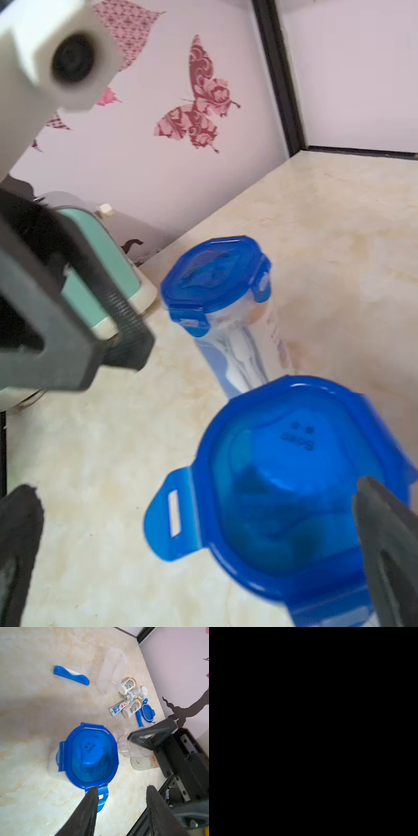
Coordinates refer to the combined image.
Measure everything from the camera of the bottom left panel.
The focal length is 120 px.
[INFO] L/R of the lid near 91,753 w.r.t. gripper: left
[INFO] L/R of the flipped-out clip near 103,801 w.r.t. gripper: left
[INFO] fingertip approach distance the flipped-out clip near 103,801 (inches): 1.4
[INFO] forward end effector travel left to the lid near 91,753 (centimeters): 6.8
